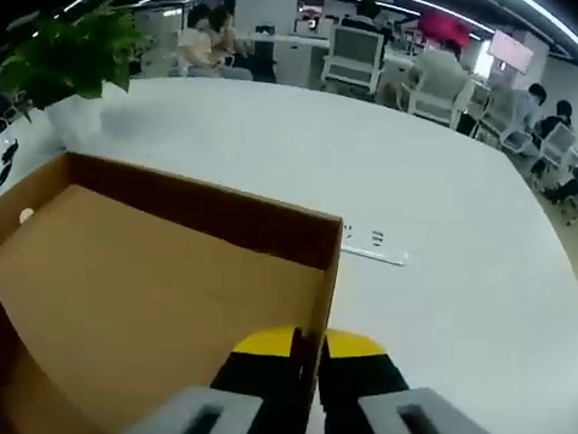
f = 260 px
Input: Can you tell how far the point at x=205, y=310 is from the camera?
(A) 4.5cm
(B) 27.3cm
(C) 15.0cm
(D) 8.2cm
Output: C
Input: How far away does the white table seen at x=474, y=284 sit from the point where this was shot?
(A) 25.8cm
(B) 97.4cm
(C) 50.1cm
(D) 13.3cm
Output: A
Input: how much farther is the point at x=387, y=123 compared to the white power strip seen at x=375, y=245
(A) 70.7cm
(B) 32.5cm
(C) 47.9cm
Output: B
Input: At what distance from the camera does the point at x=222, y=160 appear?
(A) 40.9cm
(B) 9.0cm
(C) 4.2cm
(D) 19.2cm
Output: A
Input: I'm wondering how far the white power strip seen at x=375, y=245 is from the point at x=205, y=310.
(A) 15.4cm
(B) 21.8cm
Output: B
